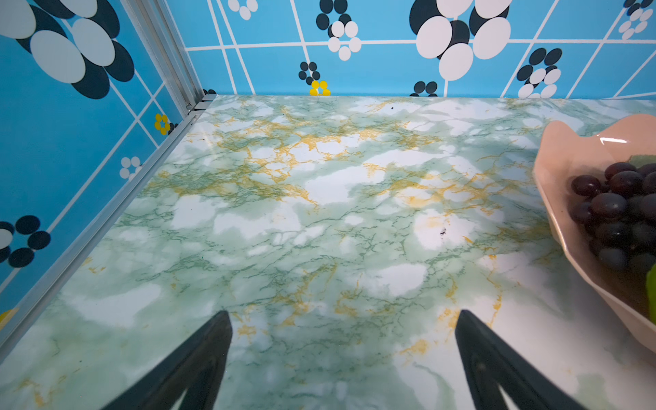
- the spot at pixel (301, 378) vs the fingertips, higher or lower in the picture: lower
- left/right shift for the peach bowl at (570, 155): right 22 cm
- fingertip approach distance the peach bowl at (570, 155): 15 cm
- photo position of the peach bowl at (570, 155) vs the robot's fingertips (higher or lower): higher
